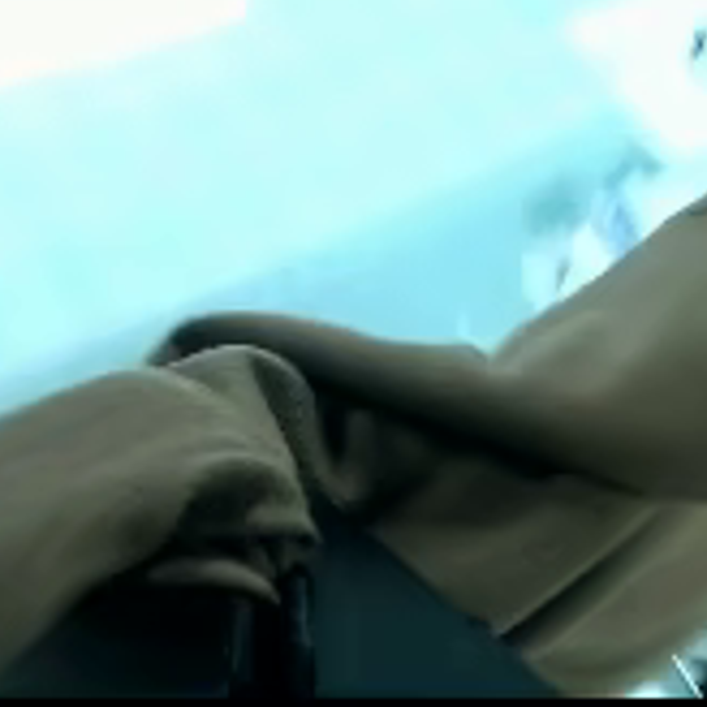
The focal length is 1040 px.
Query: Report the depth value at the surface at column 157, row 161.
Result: Approximately 72.2 cm.
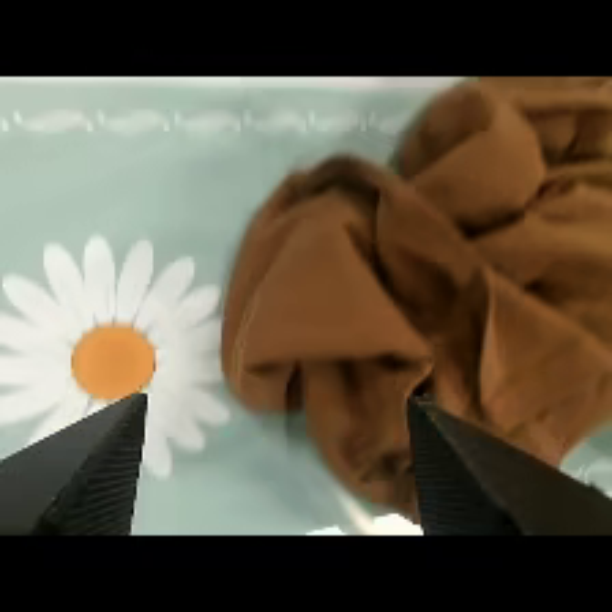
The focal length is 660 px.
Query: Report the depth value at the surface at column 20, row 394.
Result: Approximately 28.8 cm.
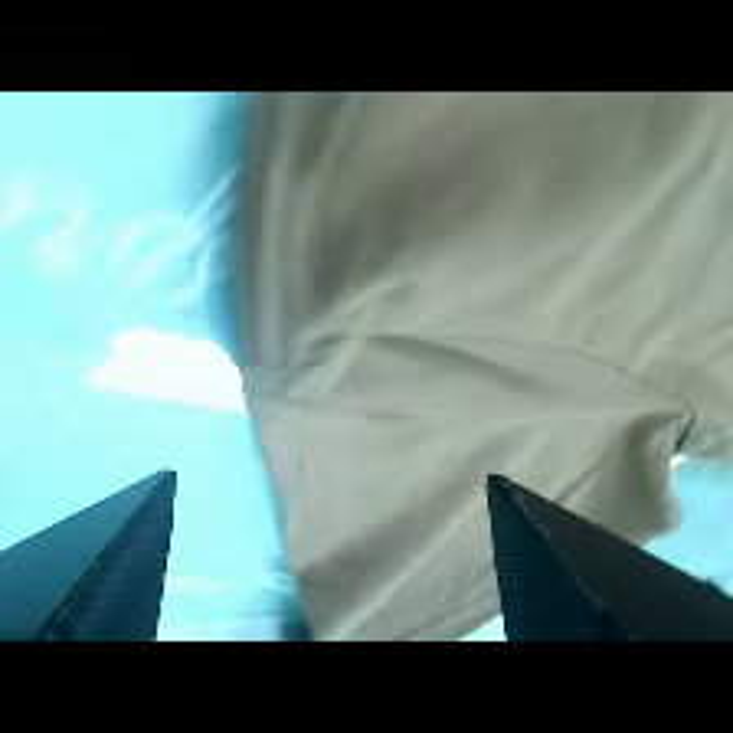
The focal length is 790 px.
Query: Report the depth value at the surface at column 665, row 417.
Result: Approximately 32.6 cm.
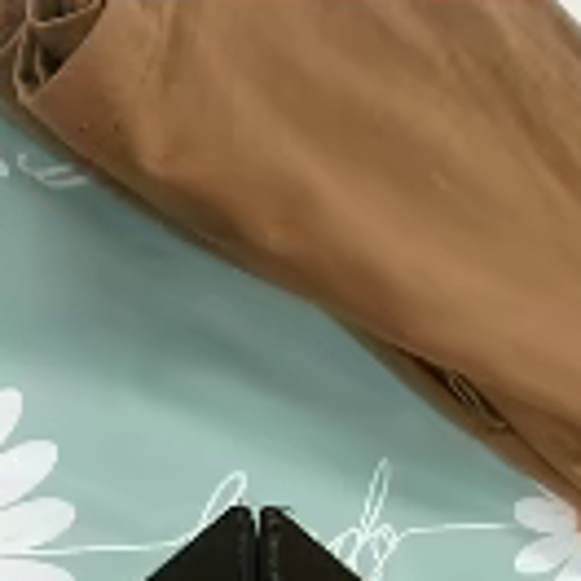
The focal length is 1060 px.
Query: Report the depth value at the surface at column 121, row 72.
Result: Approximately 30.7 cm.
